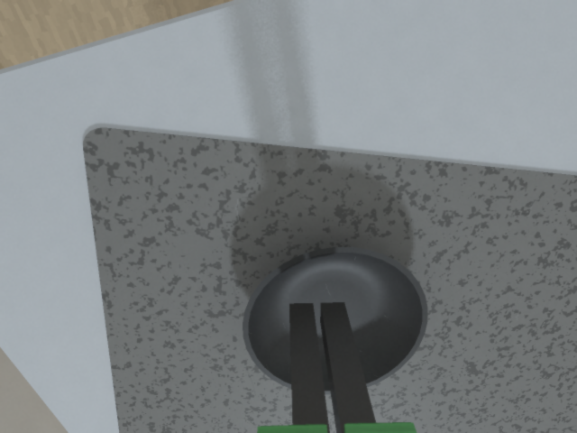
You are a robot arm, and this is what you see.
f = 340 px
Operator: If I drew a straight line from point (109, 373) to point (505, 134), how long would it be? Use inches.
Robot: 10.4 inches
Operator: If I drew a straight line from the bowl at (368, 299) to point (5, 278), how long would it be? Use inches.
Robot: 7.9 inches
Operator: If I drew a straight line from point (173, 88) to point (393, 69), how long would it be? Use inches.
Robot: 3.9 inches
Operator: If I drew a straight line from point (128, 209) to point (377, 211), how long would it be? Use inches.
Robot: 5.0 inches
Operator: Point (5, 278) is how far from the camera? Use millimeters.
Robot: 184 millimeters
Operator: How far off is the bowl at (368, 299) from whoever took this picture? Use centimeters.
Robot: 19.4 centimeters
